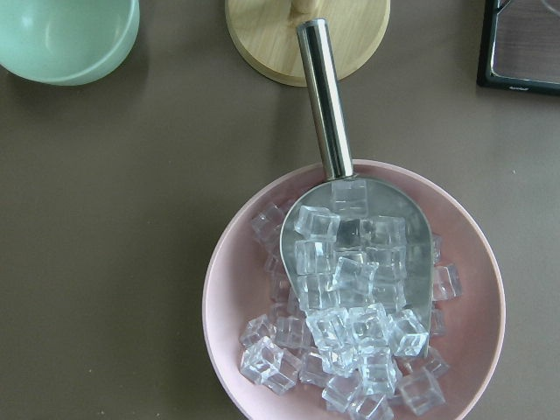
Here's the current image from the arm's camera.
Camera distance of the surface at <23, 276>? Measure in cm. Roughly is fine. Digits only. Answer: 38
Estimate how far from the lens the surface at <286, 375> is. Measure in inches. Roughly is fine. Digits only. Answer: 12
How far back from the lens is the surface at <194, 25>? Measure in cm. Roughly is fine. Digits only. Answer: 38
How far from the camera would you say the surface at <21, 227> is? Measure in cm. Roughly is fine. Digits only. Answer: 38
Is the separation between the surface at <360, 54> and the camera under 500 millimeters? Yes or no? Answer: Yes.
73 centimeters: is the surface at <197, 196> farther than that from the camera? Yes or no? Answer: No.
